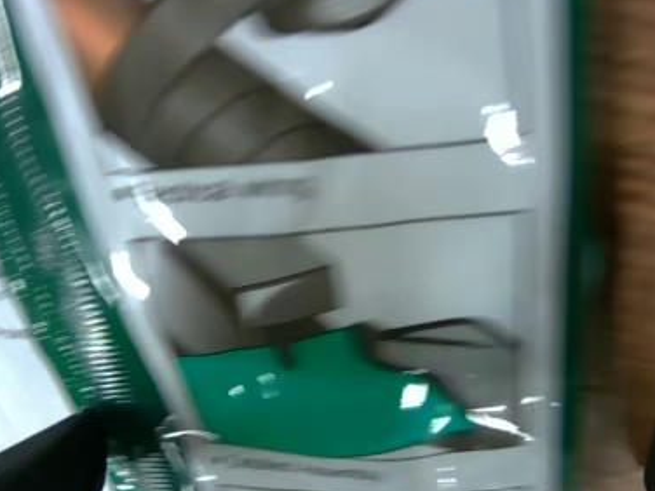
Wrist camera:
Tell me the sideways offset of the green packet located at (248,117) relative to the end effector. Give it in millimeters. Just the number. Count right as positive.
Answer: -15
